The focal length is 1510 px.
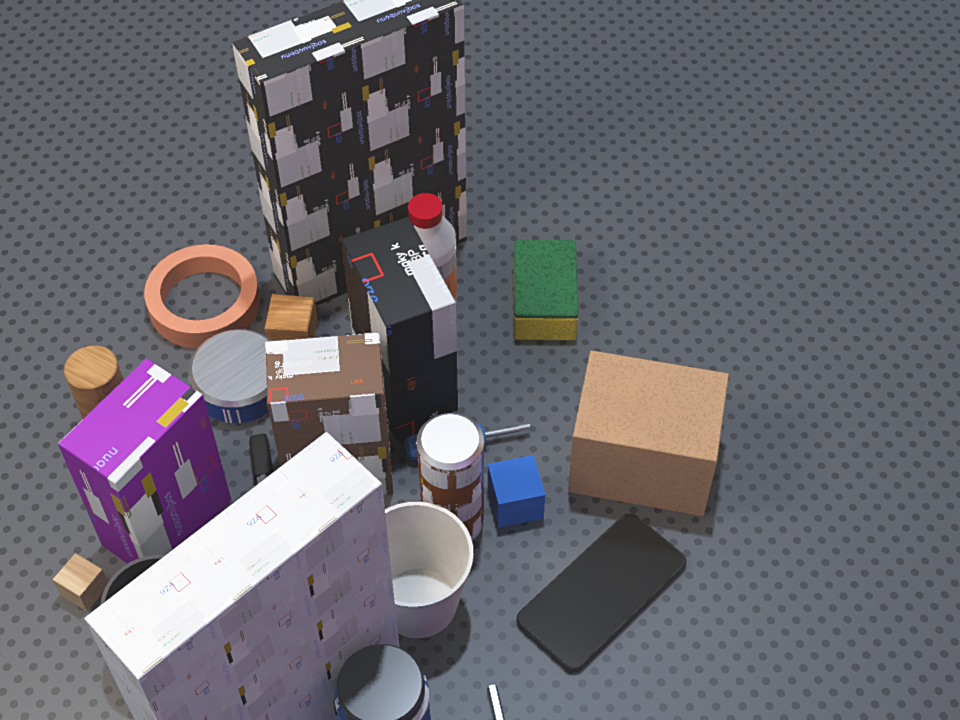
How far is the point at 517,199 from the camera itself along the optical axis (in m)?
1.504

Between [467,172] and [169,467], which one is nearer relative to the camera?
[169,467]

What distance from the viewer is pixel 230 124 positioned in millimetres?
1563

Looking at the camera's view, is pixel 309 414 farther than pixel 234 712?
Yes

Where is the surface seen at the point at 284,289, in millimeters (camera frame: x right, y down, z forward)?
(-186, -67, 1430)

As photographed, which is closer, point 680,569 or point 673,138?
point 680,569

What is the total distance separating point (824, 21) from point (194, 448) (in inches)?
34.43

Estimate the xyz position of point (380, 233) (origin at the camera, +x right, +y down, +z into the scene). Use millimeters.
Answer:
(-83, -105, 1251)

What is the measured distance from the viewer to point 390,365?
1241mm

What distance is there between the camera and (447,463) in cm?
117.1

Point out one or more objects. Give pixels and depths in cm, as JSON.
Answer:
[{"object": "box", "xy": [330, 398], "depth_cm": 117.9}, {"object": "cup", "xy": [426, 566], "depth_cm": 126.0}]

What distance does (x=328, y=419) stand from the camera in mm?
1203

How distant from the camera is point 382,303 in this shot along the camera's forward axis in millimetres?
1209

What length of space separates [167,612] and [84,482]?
293 millimetres

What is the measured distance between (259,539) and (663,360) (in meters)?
0.555

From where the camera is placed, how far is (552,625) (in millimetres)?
1229

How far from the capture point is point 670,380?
1.266m

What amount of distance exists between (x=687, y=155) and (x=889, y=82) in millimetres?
246
